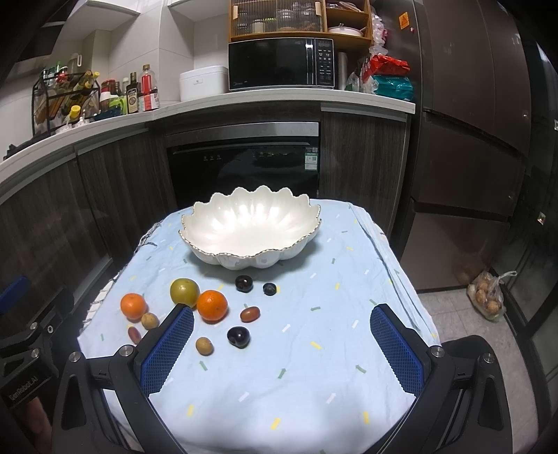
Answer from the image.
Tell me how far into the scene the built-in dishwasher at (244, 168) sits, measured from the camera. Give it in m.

0.728 metres

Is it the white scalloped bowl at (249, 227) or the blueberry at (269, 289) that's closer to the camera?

the blueberry

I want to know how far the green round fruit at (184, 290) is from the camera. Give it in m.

0.278 metres

